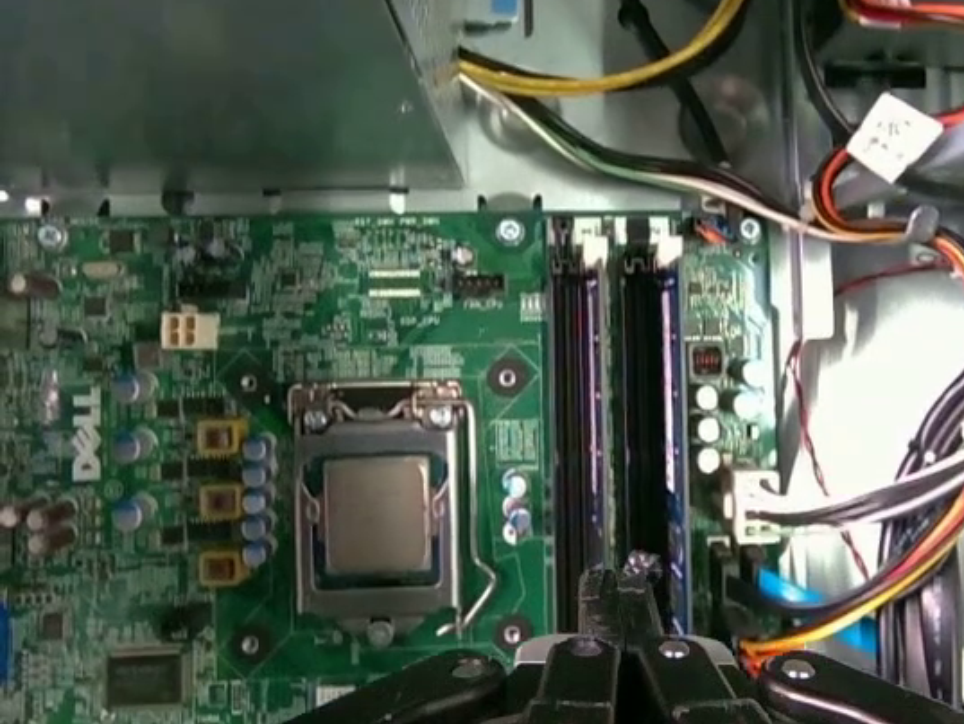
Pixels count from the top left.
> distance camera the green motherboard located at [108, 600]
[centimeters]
Around 20.2 cm.
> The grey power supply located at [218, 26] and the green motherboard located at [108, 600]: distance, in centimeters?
Around 17.6 cm.
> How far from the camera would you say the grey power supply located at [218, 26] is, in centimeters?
Around 10.7 cm.
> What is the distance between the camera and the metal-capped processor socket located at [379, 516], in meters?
Around 0.202 m.
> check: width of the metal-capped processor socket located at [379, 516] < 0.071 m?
Yes.
